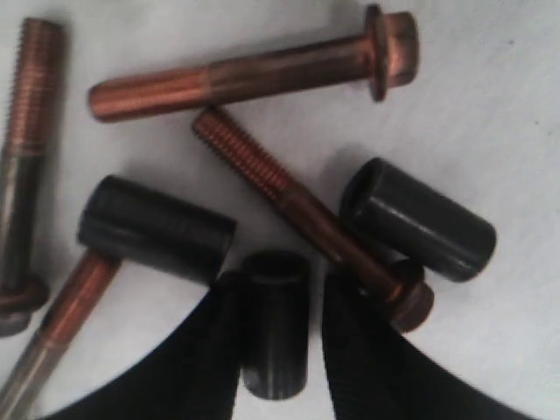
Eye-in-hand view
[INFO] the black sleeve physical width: 0.015 metres
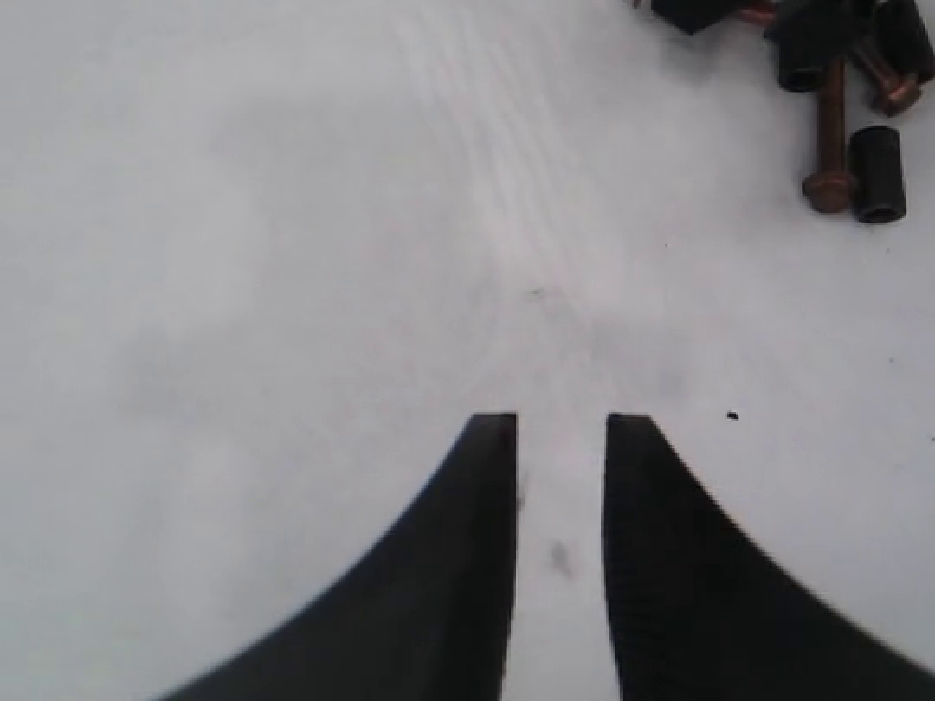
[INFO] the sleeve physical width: 0.019 metres
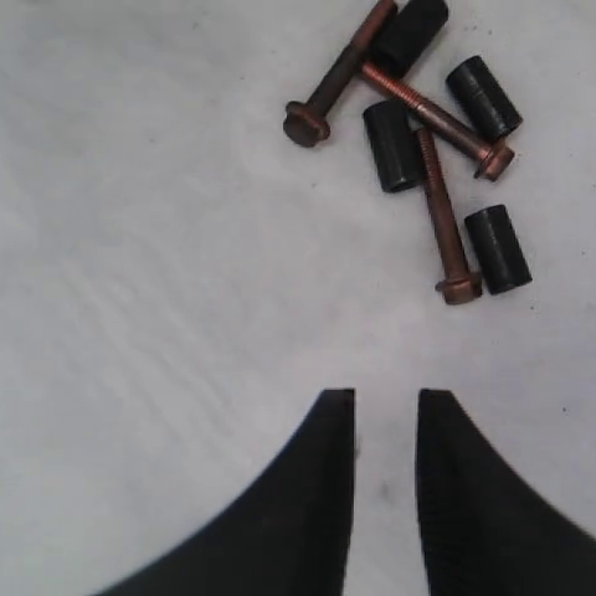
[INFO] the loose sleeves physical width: 0.018 metres
